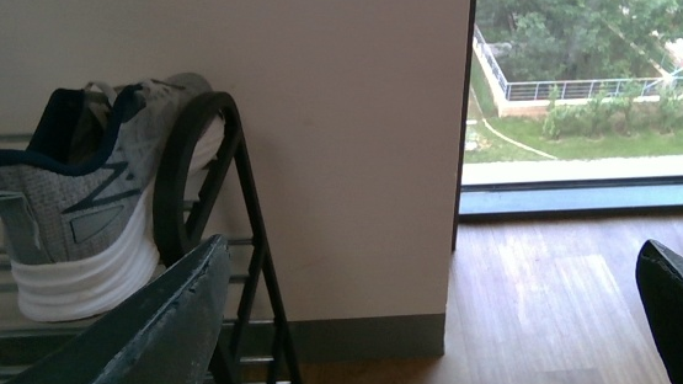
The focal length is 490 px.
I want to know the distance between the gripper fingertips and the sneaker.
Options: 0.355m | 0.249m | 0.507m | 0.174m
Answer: 0.249m
